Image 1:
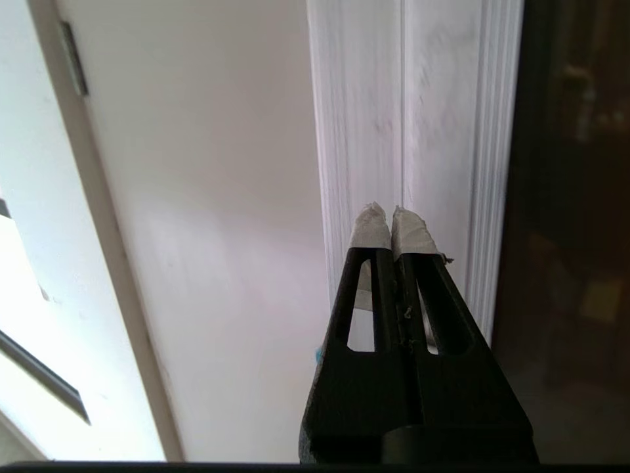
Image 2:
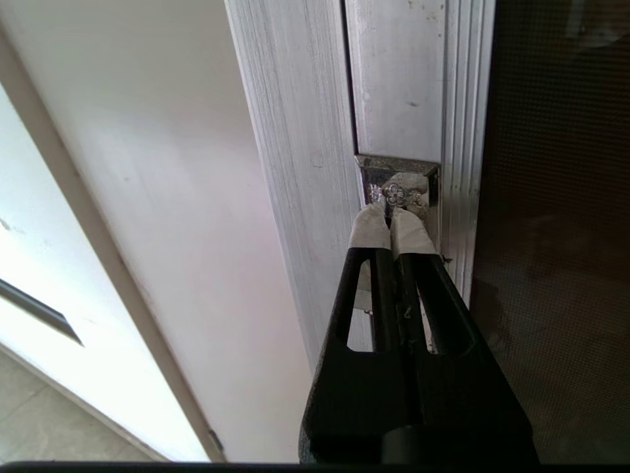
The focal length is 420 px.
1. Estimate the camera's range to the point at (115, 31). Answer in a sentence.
The point at (115, 31) appears at a camera distance of 469 mm.
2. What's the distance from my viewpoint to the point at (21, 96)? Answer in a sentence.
From the lens, the point at (21, 96) is about 667 mm away.
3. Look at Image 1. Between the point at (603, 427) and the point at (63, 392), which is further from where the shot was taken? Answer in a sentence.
Ranking the point at (63, 392) and the point at (603, 427) by depth, the farther comes out as the point at (63, 392).
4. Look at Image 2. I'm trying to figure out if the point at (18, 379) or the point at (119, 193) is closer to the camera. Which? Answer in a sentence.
Depth-wise, of the point at (18, 379) and the point at (119, 193), the nearer is the point at (119, 193).
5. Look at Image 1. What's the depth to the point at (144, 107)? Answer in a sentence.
The camera sees the point at (144, 107) at a depth of 602 mm.
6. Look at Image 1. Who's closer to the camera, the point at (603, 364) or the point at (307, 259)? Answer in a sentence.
Between the point at (307, 259) and the point at (603, 364), the nearer to the camera turns out to be the point at (603, 364).
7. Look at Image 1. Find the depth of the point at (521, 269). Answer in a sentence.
From where the picture was taken, the point at (521, 269) is about 347 mm away.
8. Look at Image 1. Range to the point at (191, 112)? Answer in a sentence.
The point at (191, 112) has a depth from the camera of 538 mm.
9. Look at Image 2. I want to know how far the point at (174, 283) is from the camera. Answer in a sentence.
In camera coordinates, the point at (174, 283) has a depth of 769 mm.
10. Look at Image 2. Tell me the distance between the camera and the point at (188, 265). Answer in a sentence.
From where the picture was taken, the point at (188, 265) is about 695 mm away.
